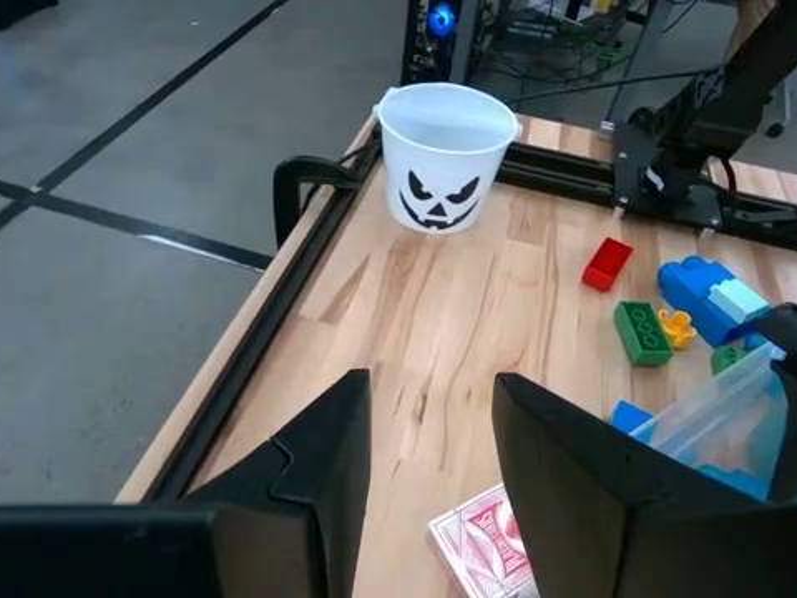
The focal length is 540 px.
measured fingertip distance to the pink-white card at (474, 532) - 11.8 inches.
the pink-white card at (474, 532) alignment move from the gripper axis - Right: 1.8 inches, down: 8.6 inches.
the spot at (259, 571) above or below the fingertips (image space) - Below.
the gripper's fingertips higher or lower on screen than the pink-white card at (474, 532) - Higher.
